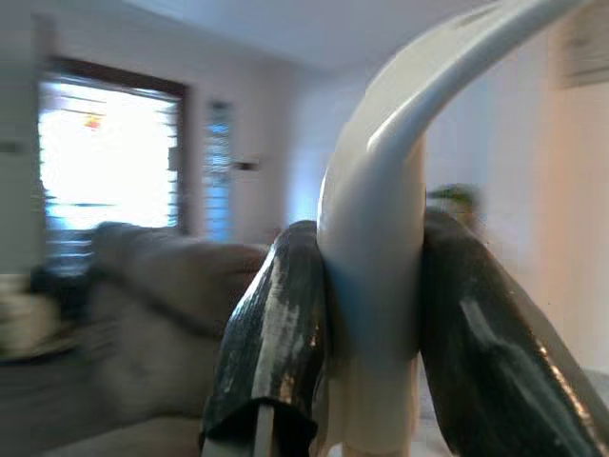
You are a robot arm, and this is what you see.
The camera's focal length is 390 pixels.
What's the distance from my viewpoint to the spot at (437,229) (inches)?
roughly 2.8 in
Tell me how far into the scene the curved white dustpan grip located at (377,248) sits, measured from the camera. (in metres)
roughly 0.069 m
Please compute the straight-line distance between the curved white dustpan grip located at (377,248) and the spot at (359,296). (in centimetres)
roughly 1.1 cm
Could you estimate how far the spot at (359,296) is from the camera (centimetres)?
roughly 7.3 cm
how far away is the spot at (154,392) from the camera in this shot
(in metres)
roughly 0.864 m
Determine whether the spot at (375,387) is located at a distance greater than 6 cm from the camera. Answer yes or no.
yes
